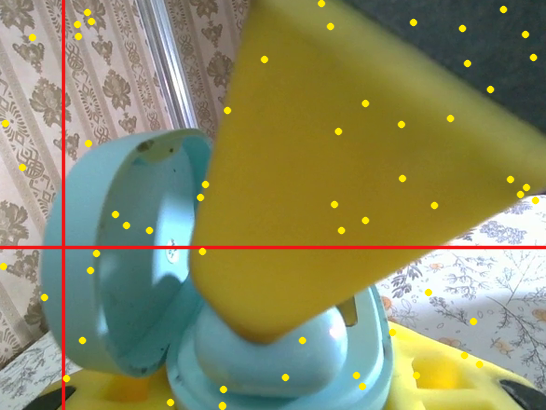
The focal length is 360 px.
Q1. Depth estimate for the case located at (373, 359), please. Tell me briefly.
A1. Looks like 0.062 meters.

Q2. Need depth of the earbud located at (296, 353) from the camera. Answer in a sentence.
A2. It's 0.052 meters away.

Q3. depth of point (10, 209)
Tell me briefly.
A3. About 0.492 meters.

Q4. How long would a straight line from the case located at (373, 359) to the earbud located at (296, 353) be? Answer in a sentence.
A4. It's about 0.018 meters.

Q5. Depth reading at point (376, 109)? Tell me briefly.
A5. Approximately 0.033 meters.

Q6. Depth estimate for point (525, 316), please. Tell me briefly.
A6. About 0.361 meters.

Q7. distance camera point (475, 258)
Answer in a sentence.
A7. Its depth is about 0.469 meters.

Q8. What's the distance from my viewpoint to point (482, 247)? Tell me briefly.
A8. 0.488 meters or so.

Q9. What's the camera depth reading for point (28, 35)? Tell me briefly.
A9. About 0.527 meters.

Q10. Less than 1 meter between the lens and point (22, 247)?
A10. yes

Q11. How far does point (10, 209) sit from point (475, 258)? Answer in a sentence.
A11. They're about 0.624 meters apart.

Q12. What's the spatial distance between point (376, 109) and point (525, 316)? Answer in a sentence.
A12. My estimate is 0.429 meters.

